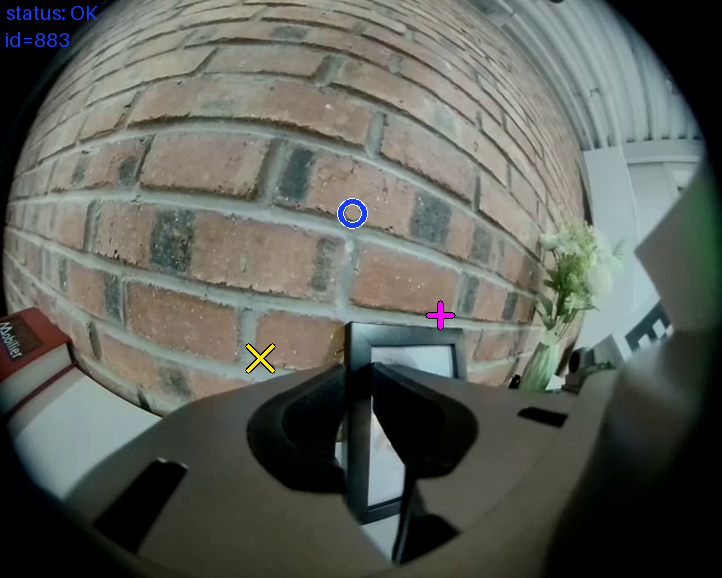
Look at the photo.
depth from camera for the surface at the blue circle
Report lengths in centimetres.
about 11.2 cm
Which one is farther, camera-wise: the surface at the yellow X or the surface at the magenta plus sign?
the surface at the magenta plus sign
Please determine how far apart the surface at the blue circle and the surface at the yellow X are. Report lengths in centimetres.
about 12.3 cm
